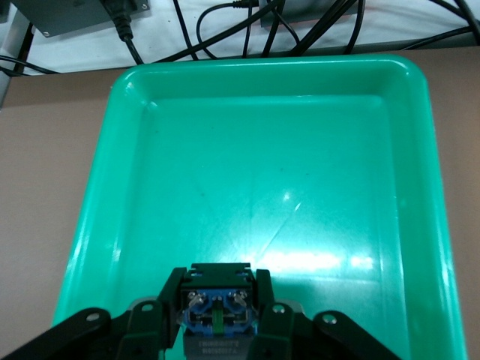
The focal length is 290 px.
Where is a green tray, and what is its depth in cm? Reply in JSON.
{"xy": [292, 166], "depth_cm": 23.2}
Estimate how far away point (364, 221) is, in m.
0.211
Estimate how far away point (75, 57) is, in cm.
30.8
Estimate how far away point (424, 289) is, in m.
0.182
